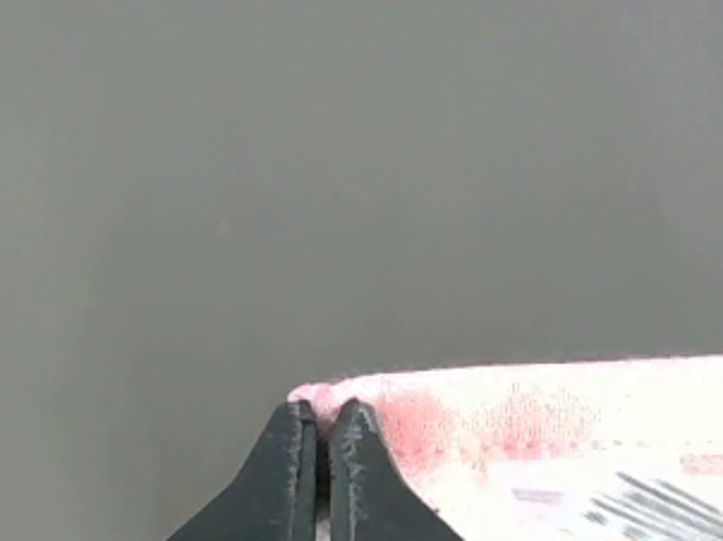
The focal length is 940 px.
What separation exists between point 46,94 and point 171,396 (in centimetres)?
17.9

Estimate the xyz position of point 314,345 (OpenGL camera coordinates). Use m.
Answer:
(-0.024, -0.039, -0.476)

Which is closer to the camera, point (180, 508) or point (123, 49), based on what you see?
point (180, 508)

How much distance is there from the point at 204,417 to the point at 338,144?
171 mm

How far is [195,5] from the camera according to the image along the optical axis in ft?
1.76

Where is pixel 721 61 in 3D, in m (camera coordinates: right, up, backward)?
(0.228, 0.133, -0.608)

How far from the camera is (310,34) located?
0.55m

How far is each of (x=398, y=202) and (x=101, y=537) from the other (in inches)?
9.21

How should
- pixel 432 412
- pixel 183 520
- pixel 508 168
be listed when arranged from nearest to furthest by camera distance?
pixel 432 412 < pixel 183 520 < pixel 508 168

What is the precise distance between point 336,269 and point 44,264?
0.15m

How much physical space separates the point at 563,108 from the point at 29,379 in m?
0.34

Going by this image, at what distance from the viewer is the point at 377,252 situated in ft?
1.65

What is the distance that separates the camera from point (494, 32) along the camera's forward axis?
0.58 metres

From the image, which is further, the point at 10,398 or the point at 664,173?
the point at 664,173

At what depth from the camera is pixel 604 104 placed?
0.57 metres

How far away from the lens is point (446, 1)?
22.73 inches

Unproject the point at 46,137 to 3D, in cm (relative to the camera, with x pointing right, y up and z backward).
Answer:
(-16.6, 7.0, -48.7)

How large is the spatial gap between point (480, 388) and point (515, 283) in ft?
1.21

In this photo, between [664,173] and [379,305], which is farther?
[664,173]

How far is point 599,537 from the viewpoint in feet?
0.51

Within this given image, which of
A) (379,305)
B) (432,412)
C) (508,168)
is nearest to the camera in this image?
(432,412)

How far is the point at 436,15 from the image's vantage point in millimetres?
572

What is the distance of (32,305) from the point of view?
452 millimetres
